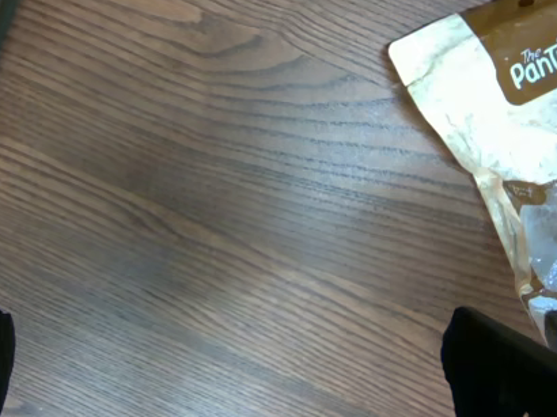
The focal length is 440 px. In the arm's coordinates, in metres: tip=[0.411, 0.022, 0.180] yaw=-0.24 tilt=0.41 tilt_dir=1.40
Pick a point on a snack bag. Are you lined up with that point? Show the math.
Snack bag: at (525, 71)
Spot straight below the gripper: (226, 214)
Gap right in the image ≈ 0.173 m
Gap up in the image ≈ 0.088 m
Image right, in the arm's axes = (cos(yaw), sin(yaw)) = (cos(-0.24), sin(-0.24)) = (0.971, -0.238)
Image up, in the arm's axes = (-sin(yaw), cos(yaw)) = (0.238, 0.971)
Move = gap right · image right + gap up · image up = 0.173 · (0.971, -0.238) + 0.088 · (0.238, 0.971) = (0.189, 0.044) m
Goal = tip + move = (0.411, 0.022) + (0.189, 0.044) = (0.600, 0.066) m
Length of the move = √(0.189² + 0.044²) = 0.194 m
Lined up (within 0.02 m)? 0.194 ≥ 0.02, so no
